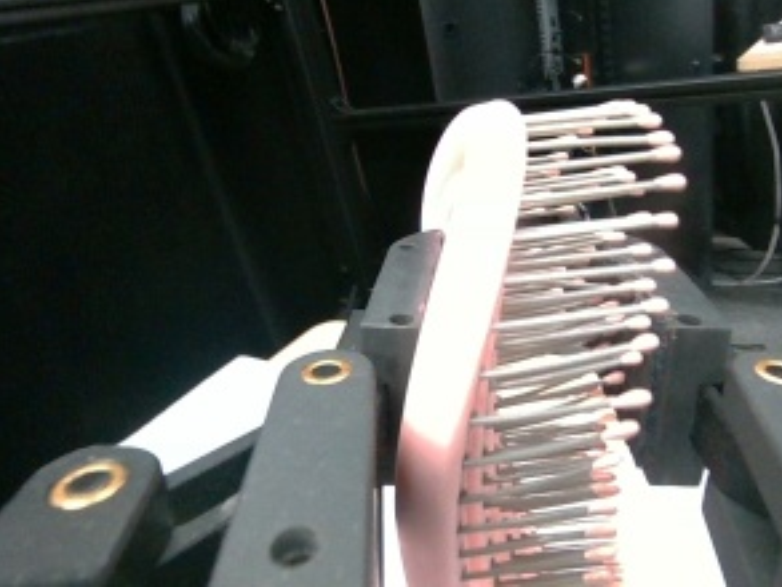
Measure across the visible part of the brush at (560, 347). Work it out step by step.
Actual span ≈ 3.2 cm
Opposite edges: (420, 334), (643, 356)
Span in the image = √((643 - 420)² + (356 - 334)²) = 224 px
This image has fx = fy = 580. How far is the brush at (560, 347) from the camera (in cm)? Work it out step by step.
Distance = focal length × actual span / span in the image = 580 × 3.2 / 224 = 8.3 cm
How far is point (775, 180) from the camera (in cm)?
149.8
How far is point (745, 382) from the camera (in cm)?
7.1
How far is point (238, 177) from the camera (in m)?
1.290
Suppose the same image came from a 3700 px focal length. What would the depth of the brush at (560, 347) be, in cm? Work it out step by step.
Distance = focal length × actual span / span in the image = 3700 × 3.2 / 224 = 52.9 cm
